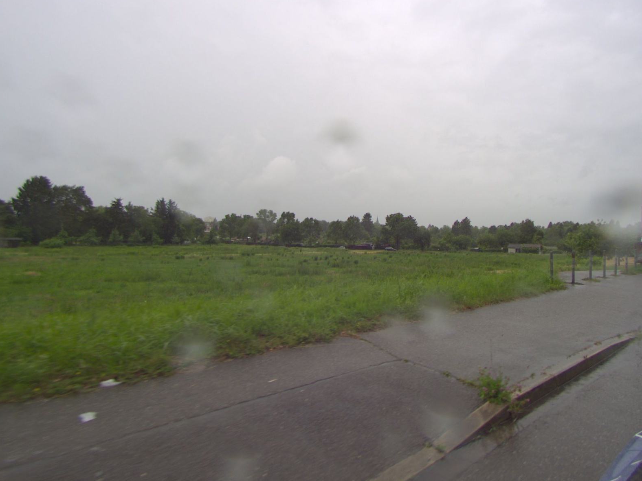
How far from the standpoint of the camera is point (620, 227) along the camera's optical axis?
171 ft

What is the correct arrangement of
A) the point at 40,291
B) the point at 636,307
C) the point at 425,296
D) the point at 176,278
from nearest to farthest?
1. the point at 425,296
2. the point at 636,307
3. the point at 40,291
4. the point at 176,278

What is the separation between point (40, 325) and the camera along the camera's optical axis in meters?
15.4

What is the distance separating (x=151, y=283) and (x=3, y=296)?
10.1 m

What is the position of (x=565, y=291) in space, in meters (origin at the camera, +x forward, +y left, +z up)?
(10.21, -6.20, -1.23)

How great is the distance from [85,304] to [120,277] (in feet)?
47.4

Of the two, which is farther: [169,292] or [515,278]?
[169,292]

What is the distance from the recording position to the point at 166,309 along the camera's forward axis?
19.9 meters

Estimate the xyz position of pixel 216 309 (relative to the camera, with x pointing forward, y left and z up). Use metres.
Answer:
(19.85, 5.13, -3.26)

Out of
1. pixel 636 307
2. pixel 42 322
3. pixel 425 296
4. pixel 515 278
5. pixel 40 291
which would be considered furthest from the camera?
pixel 40 291

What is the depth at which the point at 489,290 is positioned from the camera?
8613mm

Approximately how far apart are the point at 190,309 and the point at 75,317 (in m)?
4.70

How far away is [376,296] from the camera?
7.56 m

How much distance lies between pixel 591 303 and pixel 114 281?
108 ft

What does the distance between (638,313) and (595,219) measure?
54207 millimetres

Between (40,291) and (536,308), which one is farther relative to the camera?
(40,291)

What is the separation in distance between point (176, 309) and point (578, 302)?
53.5ft

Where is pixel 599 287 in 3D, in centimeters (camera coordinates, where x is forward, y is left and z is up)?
(1124, -776, -125)

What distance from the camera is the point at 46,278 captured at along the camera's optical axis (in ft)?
107

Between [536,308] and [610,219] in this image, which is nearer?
[536,308]

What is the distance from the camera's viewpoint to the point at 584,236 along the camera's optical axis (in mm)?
55537

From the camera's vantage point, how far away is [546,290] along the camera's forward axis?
32.3ft

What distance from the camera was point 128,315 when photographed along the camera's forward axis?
17.5 metres
